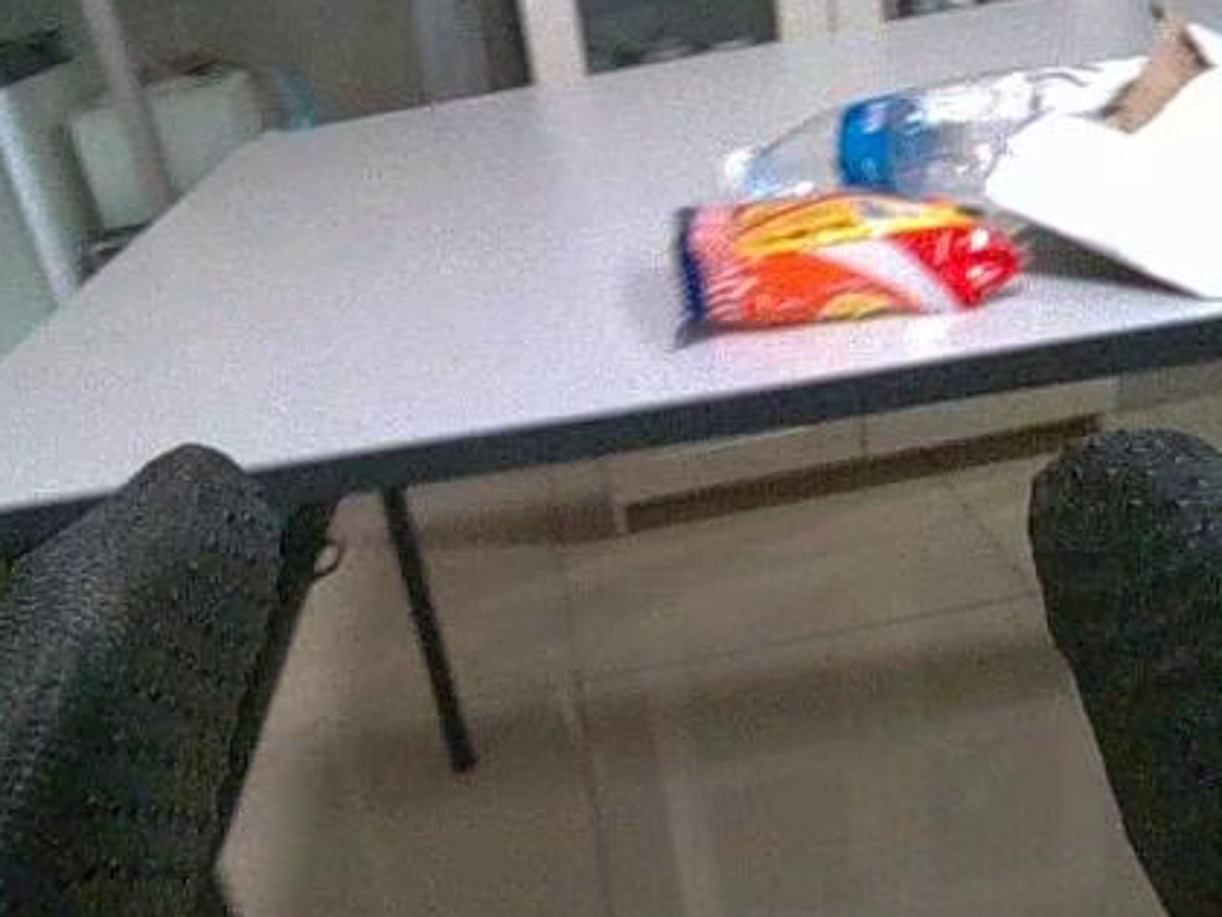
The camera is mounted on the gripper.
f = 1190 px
Query: How far does the camera sit from the white paper at 1191,196? No need to be exact. Use a full sentence.
Result: The z-distance from the camera to the white paper at 1191,196 is 44 centimetres.
Query: How much length does the snack bag have? No need to be exact. Use a full sentence.
Result: Lengthwise, the snack bag comes in at around 12 centimetres.
Query: Depth of the snack bag from the viewer? No need to be exact. Use a full sentence.
Result: The picture puts the snack bag at a depth of 44 centimetres.
